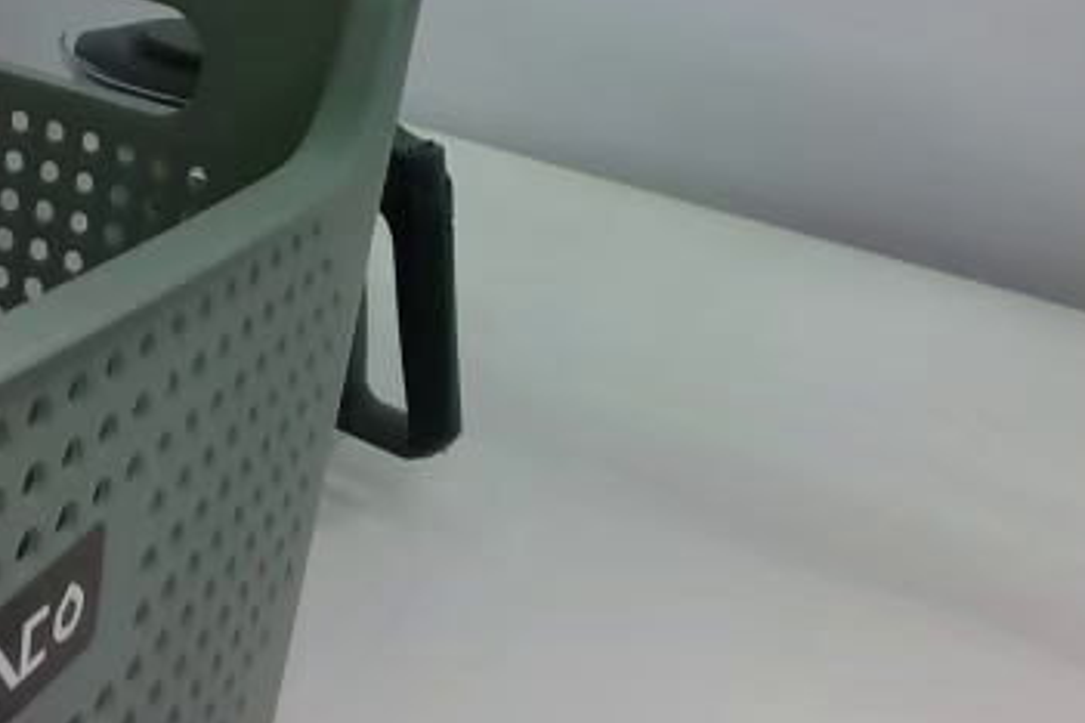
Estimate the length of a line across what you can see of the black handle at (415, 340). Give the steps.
Actual size ≈ 8.2 cm
Edge pixels: (393, 453), (447, 180)
Size in pixels = √((447 - 393)² + (453 - 180)²) = 278 px
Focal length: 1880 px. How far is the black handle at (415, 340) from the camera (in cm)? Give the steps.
Distance = focal length × actual size / size in pixels = 1880 × 8.2 / 278 = 55.5 cm
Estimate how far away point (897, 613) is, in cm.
54.3
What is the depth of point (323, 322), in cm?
36.8
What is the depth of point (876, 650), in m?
0.52
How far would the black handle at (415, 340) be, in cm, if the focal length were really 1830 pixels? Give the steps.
Distance = focal length × actual size / size in pixels = 1830 × 8.2 / 278 = 54.0 cm
